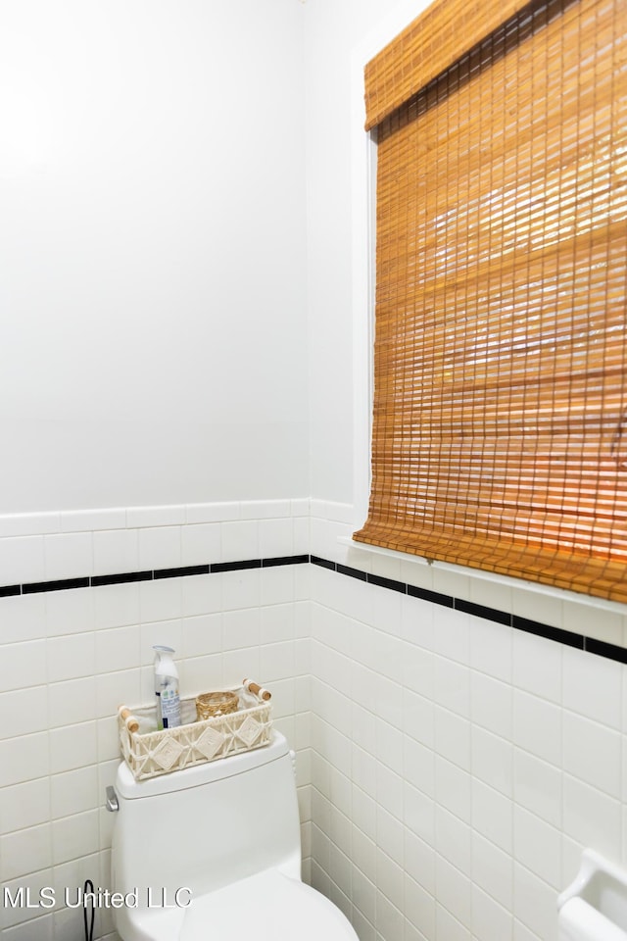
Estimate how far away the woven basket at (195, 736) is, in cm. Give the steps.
Edges: (120, 746), (272, 714)
True size ≈ 36.2 cm
Size in pixels = sqrt((272 - 120)^2 + (746 - 714)^2) = 155 px
Focal length ≈ 610 px
Distance = focal length * true size / size in pixels = 610 * 36.2 / 155 = 142.5 cm
